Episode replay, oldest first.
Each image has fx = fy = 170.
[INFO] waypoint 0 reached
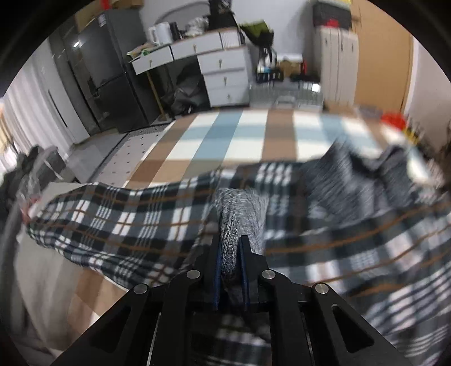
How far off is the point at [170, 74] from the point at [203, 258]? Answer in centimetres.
193
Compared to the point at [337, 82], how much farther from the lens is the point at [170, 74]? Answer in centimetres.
57
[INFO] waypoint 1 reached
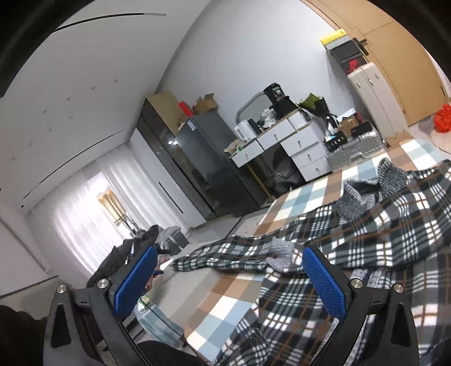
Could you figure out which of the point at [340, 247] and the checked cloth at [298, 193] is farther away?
checked cloth at [298, 193]
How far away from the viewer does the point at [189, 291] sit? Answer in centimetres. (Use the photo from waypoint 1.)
42
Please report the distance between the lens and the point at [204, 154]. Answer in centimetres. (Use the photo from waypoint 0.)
32
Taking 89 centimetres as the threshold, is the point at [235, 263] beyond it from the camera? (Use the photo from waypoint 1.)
no
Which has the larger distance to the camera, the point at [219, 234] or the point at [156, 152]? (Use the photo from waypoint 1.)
point at [156, 152]
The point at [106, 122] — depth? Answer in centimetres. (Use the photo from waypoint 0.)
160
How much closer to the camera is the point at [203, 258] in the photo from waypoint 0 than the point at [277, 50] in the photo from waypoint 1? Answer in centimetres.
122
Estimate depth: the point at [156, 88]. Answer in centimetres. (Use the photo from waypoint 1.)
226
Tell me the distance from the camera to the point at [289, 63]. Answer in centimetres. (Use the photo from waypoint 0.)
86
